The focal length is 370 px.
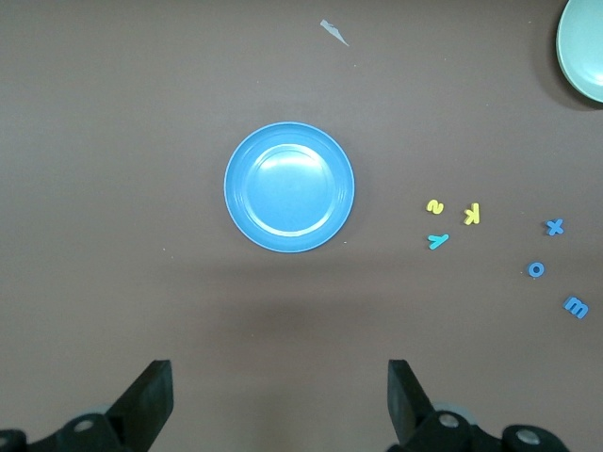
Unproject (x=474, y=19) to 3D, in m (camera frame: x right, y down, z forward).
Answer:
(0.256, -0.318, 0.545)

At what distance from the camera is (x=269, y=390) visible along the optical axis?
62.0 cm

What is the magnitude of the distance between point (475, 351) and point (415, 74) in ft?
1.52

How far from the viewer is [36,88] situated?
1.822 feet

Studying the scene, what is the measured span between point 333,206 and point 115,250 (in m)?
0.36

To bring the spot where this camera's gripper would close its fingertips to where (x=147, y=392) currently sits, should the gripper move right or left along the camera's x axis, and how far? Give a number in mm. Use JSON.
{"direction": "left", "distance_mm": 45}

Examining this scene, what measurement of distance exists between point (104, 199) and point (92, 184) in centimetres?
2.9

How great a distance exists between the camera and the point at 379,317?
23.80 inches

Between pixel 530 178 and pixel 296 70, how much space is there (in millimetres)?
407

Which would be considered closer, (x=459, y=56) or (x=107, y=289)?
(x=459, y=56)

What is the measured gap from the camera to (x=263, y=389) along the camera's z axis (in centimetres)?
62.0

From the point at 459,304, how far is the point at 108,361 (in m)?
0.60

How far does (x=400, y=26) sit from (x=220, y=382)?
639mm

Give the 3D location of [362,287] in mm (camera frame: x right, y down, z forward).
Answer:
(95, 94, 598)

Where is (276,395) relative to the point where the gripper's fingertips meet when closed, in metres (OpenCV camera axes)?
(-0.037, 0.220, 0.457)

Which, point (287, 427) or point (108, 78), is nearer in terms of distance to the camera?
point (108, 78)

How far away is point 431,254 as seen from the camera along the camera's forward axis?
1.941ft

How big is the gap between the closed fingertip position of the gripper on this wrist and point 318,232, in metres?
0.41

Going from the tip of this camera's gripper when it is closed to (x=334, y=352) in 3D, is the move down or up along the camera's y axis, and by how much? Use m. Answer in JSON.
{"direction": "down", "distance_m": 0.143}

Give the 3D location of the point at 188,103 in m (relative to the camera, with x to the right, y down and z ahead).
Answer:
(-0.178, -0.195, 0.559)

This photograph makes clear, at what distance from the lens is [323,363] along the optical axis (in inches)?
24.18

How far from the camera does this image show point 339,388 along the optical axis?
2.034 feet

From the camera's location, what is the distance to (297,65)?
55.2cm

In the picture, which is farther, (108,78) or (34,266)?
(34,266)

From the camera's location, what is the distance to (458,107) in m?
0.56
